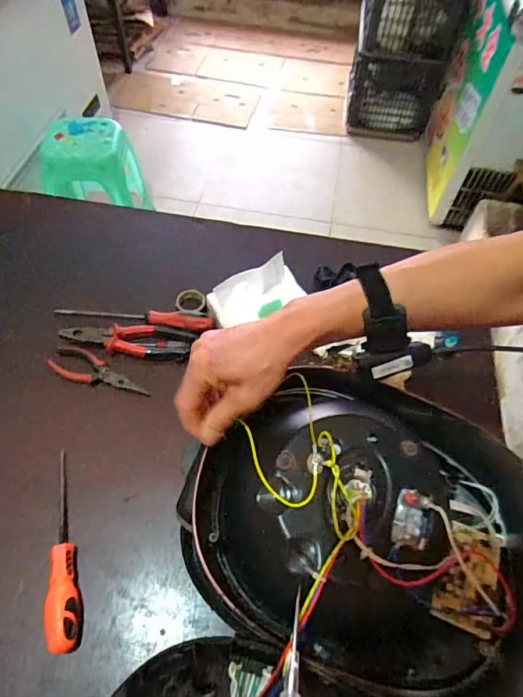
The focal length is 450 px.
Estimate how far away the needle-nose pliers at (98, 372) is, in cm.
65.2
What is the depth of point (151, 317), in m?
0.690
